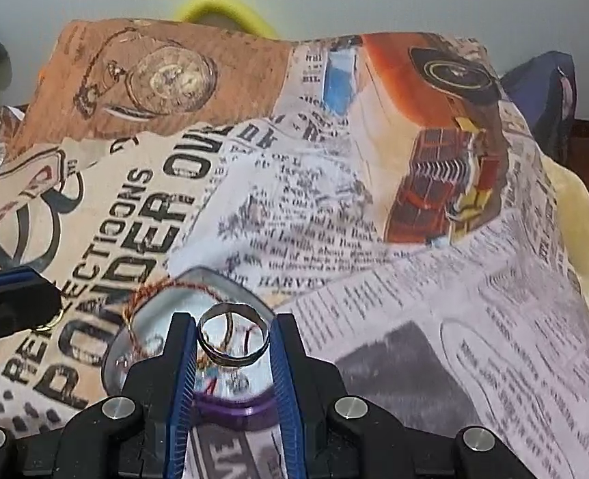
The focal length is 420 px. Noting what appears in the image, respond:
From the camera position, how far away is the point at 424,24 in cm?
123.6

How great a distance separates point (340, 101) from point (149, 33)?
33.0 centimetres

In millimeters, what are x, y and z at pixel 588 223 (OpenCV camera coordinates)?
(326, -14, 381)

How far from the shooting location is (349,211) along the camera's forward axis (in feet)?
1.058

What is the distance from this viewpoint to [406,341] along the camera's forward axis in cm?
23.2

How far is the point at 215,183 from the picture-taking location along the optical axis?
34.1cm

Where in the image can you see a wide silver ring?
[230, 335]

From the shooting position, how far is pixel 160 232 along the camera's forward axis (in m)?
0.308

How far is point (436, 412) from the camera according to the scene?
0.197 m

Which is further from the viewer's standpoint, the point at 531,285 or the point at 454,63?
the point at 454,63

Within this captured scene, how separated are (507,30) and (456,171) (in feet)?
3.986

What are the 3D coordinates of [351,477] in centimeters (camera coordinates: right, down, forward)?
(1.2, 4.3, 6.8)

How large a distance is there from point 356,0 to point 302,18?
0.191 metres

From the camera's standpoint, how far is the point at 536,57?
3.743 ft

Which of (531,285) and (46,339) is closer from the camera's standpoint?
(46,339)

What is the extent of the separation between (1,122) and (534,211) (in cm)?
110.9

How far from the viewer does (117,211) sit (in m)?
0.325

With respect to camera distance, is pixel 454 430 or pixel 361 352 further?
pixel 361 352
